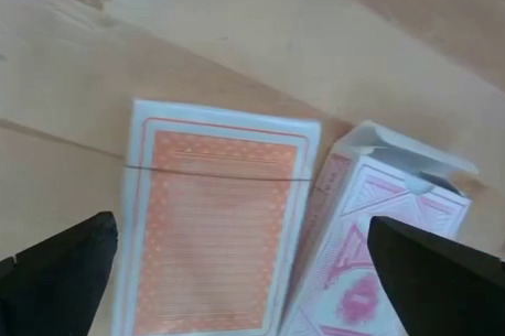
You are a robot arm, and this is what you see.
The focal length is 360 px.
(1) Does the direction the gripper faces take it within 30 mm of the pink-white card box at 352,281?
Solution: No
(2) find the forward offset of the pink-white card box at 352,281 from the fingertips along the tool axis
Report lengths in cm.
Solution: 3.0 cm
